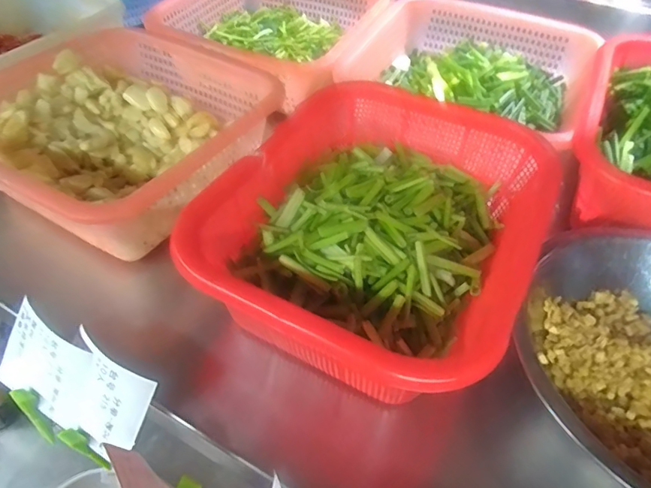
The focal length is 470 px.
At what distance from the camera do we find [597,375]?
0.29m

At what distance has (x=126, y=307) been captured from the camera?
0.35m

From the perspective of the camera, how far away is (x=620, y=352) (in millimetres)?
290

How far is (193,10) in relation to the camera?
19.63 inches

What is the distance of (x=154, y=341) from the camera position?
34.9 centimetres

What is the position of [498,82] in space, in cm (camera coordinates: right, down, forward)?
(15.2, -14.2, 42.0)

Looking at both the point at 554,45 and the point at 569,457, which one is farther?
the point at 554,45

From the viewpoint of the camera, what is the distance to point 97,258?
0.34m

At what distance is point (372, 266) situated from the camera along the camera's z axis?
11.40 inches

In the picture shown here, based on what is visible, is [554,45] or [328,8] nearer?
[554,45]

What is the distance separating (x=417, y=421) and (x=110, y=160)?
315 mm

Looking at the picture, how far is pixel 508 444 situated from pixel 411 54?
40.4 centimetres

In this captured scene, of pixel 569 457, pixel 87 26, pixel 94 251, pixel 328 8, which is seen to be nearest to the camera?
pixel 569 457

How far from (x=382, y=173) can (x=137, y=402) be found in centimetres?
21.2

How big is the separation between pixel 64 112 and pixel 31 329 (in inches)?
8.11

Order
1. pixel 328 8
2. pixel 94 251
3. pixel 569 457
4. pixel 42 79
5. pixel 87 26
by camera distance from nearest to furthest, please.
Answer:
pixel 569 457 → pixel 94 251 → pixel 42 79 → pixel 87 26 → pixel 328 8

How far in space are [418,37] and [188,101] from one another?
26.7 centimetres

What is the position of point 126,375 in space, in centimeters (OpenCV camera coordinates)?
(-10.6, 7.0, 24.5)

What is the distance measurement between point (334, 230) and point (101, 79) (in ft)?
0.92

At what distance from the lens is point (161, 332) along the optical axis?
34.9cm

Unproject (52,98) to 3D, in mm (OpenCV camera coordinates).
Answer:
(-231, -123, 385)

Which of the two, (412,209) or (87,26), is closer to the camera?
(412,209)

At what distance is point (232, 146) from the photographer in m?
0.33
